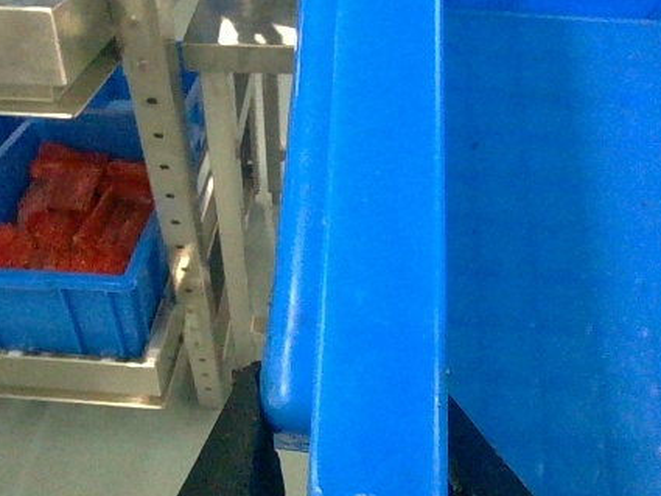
3D distance between the surface at x=103, y=33 and the smaller blue box at pixel x=42, y=283 (mm) ... 378
camera depth of the smaller blue box at pixel x=42, y=283 (mm) ... 834
camera proximity the surface at x=580, y=86 vs the surface at x=229, y=333 ... surface at x=580, y=86
which nearer the surface at x=417, y=324 or the surface at x=103, y=33 ... surface at x=417, y=324
estimated 3D distance, the surface at x=355, y=22 to the surface at x=10, y=355 (mm) ... 962
the surface at x=355, y=22 range from camera (mm) ... 88
